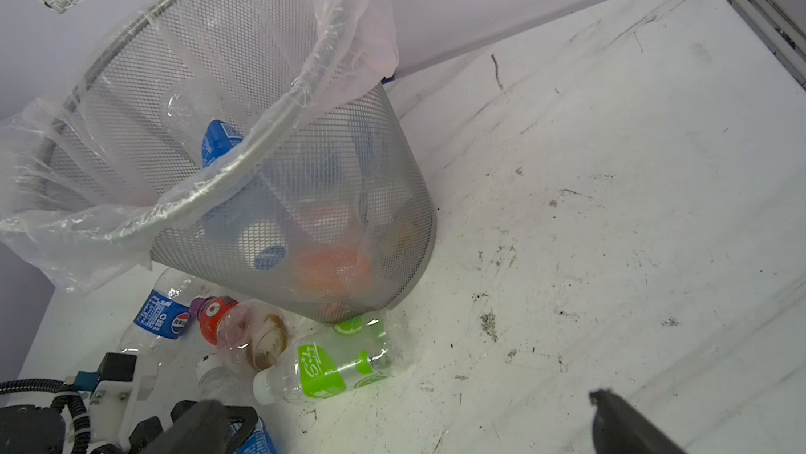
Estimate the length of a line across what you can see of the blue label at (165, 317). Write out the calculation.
True size ≈ 5.8 cm
Edges: (143, 306), (184, 327)
Apparent size = √((184 − 143)² + (327 − 306)²) = 46 px
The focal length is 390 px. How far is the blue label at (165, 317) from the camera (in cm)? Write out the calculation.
Distance from the camera = focal length × true size ÷ apparent size = 390 × 5.8 ÷ 46 = 49.2 cm
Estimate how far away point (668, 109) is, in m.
0.425
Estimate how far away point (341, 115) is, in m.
0.249
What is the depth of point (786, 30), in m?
0.464
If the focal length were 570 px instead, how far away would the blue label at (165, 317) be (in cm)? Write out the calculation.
Distance from the camera = focal length × true size ÷ apparent size = 570 × 5.8 ÷ 46 = 71.9 cm
